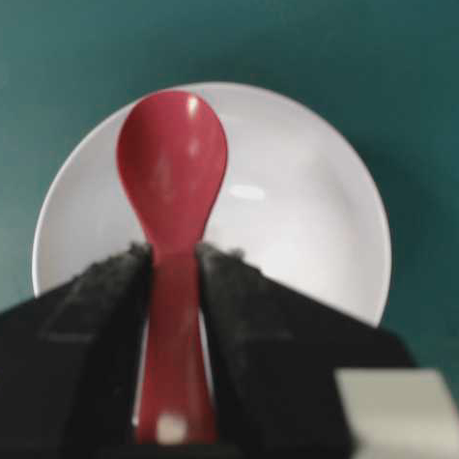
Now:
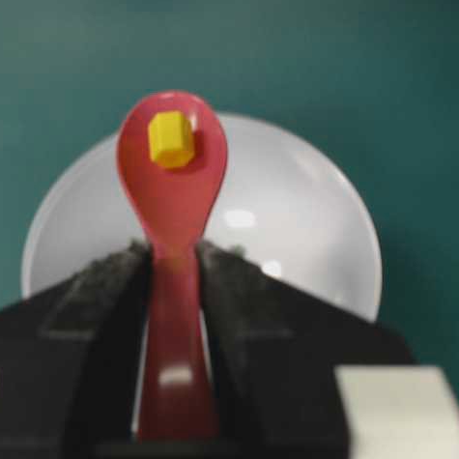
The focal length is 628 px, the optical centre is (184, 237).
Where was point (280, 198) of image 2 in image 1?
[286, 159]
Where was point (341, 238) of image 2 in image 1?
[347, 216]
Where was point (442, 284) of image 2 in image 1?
out of view
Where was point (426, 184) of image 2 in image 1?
[452, 107]
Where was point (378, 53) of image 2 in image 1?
out of view
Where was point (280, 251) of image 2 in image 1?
[290, 212]
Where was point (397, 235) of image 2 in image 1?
[417, 173]
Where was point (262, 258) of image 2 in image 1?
[272, 218]
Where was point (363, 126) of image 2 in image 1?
[383, 38]
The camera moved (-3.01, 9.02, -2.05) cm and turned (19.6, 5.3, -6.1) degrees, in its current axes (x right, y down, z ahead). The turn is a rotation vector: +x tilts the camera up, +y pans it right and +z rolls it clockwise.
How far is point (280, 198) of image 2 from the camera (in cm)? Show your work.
Match in image 1: (286, 159)
Lens distortion: small
With the camera's turn undone = (286, 159) rotated by (-19.6, -5.3, 6.1) degrees = (224, 384)
Disparity in y = 384 - 198 = 186 px
Pixels from centre = 384 - 237 = 147 px
Depth = (focal length * move down - pixels from centre * move ahead) / disparity = (628 * 9.02 - 147 * (-2.05)) / 186 = (5664.56 - (-301.35)) / 186 = 5965.91 / 186 = 32.1 cm
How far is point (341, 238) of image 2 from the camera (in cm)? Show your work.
Match in image 1: (347, 216)
Lens distortion: small
With the camera's turn undone = (347, 216) rotated by (-19.6, -5.3, 6.1) degrees = (282, 451)
Disparity in y = 451 - 238 = 213 px
Pixels from centre = 451 - 237 = 214 px
Depth = (focal length * move down - pixels from centre * move ahead) / disparity = (628 * 9.02 - 214 * (-2.05)) / 213 = (5664.56 - (-438.7)) / 213 = 6103.26 / 213 = 28.7 cm
